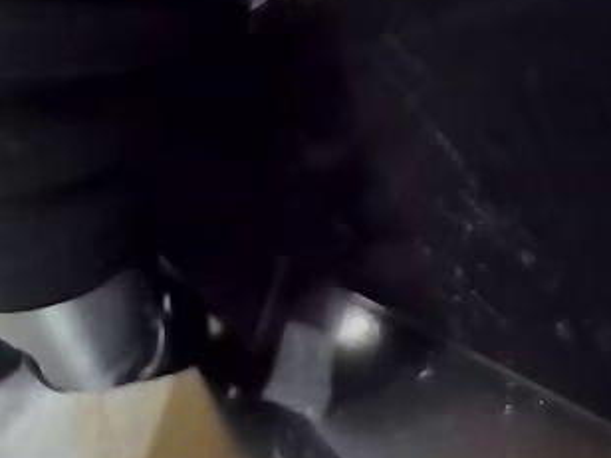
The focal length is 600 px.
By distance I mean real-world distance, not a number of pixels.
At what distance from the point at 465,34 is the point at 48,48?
46mm

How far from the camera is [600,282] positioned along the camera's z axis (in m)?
0.066

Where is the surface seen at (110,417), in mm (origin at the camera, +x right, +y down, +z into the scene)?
(-41, 40, 132)

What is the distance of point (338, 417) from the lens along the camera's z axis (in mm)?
98

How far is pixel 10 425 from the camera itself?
16.8 cm

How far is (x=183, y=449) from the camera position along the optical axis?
0.110 metres

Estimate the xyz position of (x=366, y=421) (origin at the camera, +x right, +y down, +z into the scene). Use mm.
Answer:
(10, 30, 92)

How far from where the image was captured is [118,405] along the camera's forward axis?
132 millimetres

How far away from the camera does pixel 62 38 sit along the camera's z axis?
0.072 m

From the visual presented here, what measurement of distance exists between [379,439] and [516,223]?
3.9cm

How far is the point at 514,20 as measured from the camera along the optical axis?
2.50 inches

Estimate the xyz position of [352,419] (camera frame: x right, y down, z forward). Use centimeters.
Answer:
(0.8, 3.0, 9.5)

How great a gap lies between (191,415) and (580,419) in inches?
2.79

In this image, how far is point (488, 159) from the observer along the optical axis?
0.226ft

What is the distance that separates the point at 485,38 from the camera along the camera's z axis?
65 millimetres

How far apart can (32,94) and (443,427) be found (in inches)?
2.69
